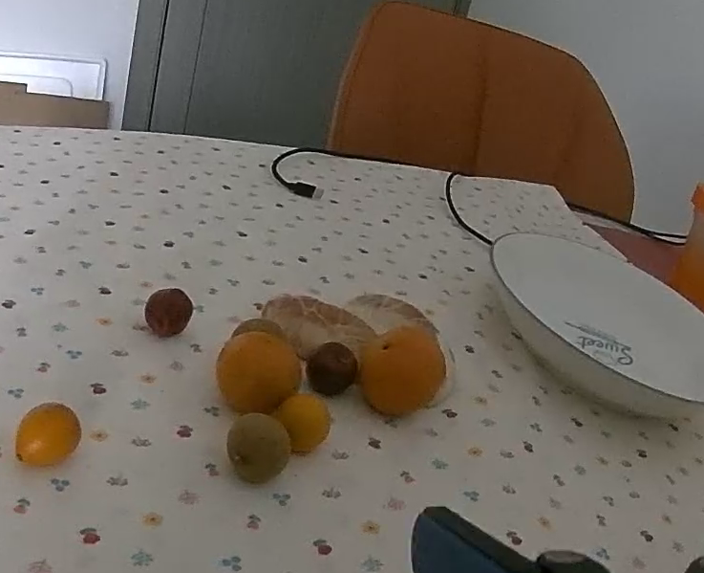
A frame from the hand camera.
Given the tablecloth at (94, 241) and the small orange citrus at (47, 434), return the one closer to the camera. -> the small orange citrus
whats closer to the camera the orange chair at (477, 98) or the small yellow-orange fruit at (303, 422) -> the small yellow-orange fruit
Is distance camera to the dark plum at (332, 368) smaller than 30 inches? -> yes
